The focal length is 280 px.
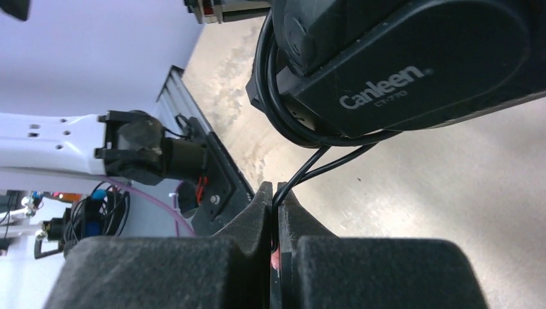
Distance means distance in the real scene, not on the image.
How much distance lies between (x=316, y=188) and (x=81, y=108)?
564mm

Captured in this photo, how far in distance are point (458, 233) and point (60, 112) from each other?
708mm

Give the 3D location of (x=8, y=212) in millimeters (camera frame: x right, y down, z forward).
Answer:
(-1230, 244, 1259)

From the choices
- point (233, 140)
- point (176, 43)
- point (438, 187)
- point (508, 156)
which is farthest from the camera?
point (176, 43)

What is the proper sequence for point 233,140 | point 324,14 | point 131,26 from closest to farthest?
1. point 324,14
2. point 233,140
3. point 131,26

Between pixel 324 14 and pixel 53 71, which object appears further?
pixel 53 71

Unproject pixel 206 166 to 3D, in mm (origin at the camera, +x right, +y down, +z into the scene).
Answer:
(-112, 11, 434)

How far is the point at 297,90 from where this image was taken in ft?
0.37

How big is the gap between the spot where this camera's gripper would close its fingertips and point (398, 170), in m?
0.13

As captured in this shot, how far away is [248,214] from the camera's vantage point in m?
0.10

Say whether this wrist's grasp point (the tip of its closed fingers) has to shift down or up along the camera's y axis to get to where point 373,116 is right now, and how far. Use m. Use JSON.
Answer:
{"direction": "up", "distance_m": 0.031}

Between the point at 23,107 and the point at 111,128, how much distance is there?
0.35 meters

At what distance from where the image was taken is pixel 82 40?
0.52 meters

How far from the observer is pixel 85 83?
0.57 m

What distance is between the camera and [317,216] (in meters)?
0.29

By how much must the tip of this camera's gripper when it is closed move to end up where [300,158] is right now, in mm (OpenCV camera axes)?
(26, -16, 166)

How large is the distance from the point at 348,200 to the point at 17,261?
288.7 cm

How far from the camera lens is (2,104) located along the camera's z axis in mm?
518

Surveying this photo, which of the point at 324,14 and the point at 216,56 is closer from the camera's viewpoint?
the point at 324,14

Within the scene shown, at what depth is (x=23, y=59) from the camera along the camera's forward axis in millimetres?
494

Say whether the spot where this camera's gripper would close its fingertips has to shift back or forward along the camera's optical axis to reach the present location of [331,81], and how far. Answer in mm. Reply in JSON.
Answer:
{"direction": "back", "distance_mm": 52}

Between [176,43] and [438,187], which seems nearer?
[438,187]

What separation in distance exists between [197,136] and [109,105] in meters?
0.28

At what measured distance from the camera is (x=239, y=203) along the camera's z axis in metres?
0.38

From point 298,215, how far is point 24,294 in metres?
2.90

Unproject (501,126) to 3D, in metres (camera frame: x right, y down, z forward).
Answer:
(0.151, -0.022, 0.186)

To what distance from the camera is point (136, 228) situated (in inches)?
24.84
